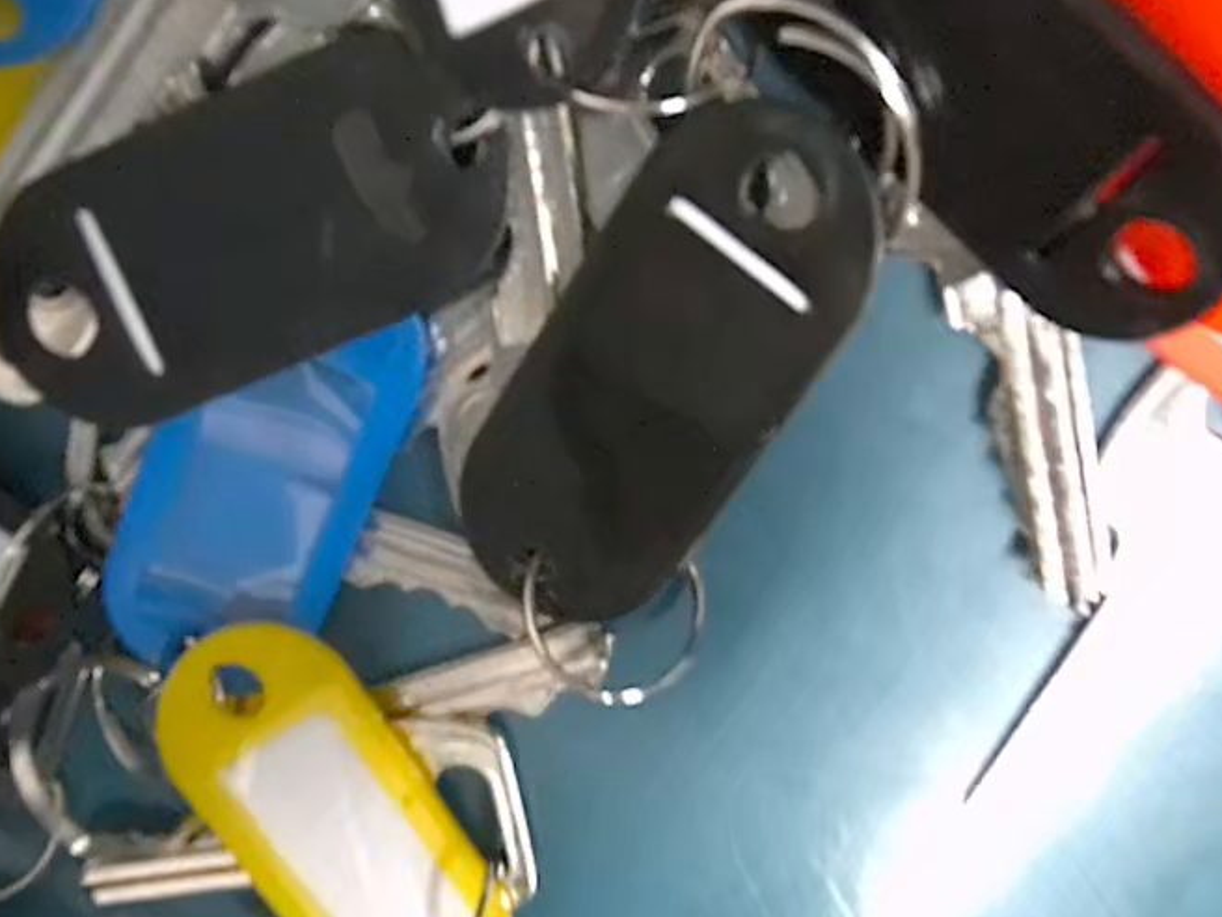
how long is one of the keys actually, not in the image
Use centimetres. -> 4.4
